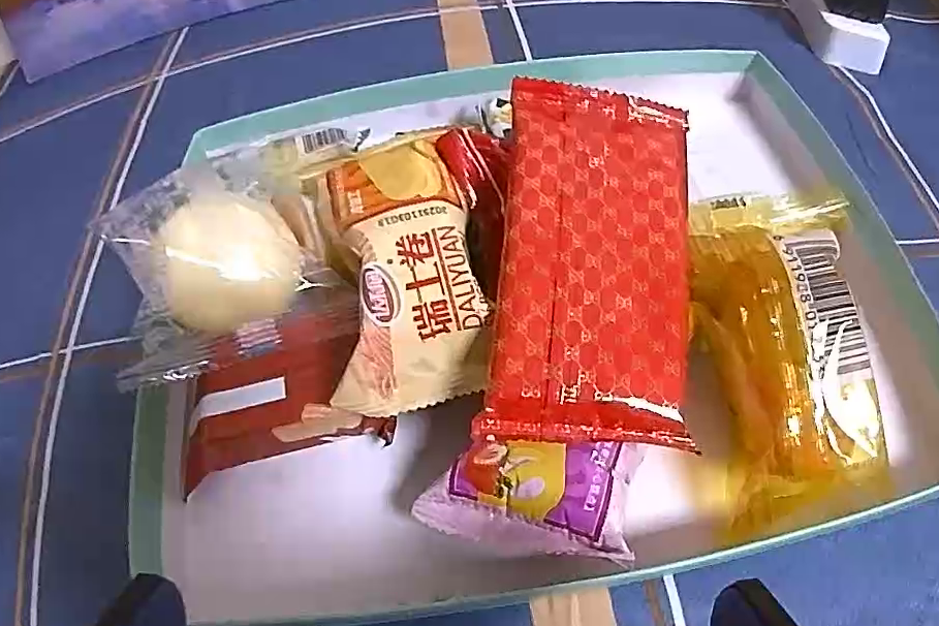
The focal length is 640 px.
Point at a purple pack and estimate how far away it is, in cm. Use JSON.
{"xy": [534, 487], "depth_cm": 17.2}
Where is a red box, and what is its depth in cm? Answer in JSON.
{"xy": [265, 406], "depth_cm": 20.6}
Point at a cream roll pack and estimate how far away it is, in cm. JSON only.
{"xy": [416, 311], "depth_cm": 17.7}
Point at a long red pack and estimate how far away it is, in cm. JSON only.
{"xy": [590, 265], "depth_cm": 17.2}
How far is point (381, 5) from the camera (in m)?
0.372
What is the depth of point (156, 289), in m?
0.208
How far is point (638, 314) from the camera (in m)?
0.168
